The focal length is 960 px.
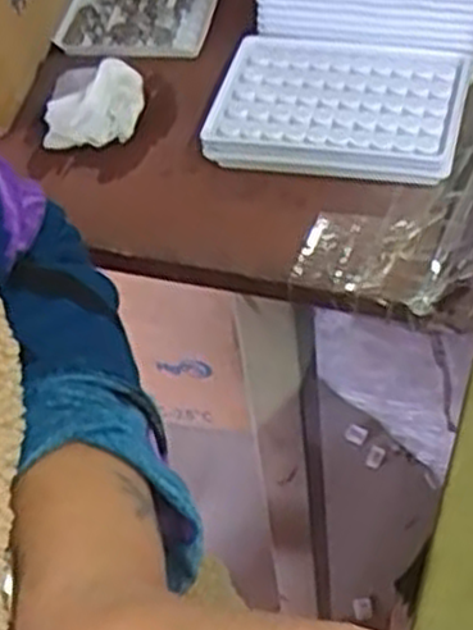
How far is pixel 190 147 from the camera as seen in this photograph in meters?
0.540

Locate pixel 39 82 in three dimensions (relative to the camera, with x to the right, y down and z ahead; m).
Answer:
(-0.115, -0.135, 0.598)

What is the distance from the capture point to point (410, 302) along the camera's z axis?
0.450 meters

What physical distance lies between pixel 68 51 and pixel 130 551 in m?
0.418

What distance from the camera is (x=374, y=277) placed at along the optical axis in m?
0.460

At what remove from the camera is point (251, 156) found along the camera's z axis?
0.512m

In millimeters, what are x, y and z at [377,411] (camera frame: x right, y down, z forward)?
(179, 123, 1201)

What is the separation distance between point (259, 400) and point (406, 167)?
0.679ft

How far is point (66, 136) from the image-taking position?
1.760 feet

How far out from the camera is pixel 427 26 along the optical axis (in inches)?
21.29

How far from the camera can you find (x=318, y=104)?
1.728 ft

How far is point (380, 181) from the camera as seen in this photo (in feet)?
1.630

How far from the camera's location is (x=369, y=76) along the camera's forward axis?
0.534 metres

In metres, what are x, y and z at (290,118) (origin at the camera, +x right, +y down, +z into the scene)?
(0.029, -0.102, 0.520)
